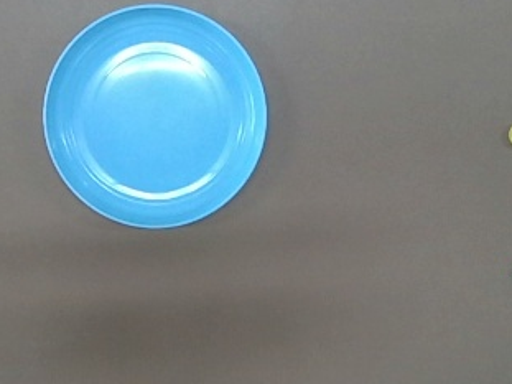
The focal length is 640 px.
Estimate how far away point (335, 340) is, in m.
0.62
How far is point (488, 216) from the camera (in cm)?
60.8
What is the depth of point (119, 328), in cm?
61.5
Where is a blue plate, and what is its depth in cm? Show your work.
Pixel: (153, 111)
Edges: (43, 116), (265, 116)
Size in the image = 265 - 43 = 222 px
Actual size ≈ 19.6 cm
Depth = focal length × actual size / size in the image = 640 × 19.6 / 222 = 56.5 cm
